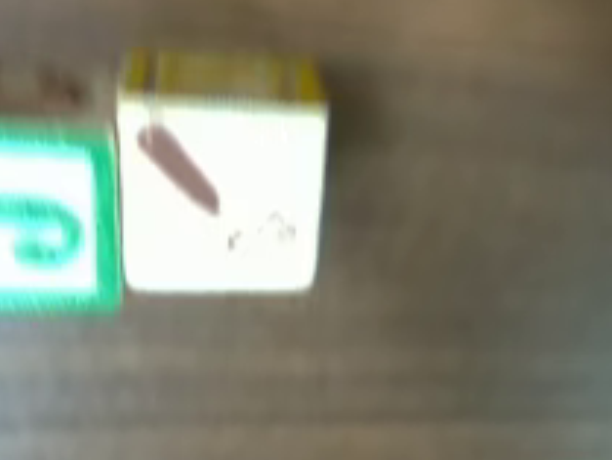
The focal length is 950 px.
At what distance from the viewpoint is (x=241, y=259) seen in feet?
0.508

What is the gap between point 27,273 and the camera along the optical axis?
0.503 ft

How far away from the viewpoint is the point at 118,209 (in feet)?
0.491

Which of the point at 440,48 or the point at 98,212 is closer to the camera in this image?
the point at 98,212

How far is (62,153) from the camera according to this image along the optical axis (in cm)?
14.5

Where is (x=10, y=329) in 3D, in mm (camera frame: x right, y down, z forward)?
(-53, 19, 193)

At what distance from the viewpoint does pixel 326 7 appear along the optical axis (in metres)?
0.169

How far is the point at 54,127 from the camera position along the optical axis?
144 mm

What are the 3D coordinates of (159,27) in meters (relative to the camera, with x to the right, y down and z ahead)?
(-0.023, -0.033, 0.169)

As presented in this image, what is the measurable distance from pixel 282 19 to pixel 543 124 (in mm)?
52

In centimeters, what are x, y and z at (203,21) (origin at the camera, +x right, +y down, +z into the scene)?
(-1.6, -3.4, 16.9)

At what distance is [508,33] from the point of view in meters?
0.173

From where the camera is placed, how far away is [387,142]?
0.593 ft

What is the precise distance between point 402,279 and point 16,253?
75mm

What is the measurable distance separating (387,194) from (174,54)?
0.046 meters

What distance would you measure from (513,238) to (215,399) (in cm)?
7.0

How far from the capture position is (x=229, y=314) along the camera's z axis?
19.6 cm

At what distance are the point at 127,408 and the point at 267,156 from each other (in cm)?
8.0

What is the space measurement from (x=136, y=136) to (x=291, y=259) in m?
0.030
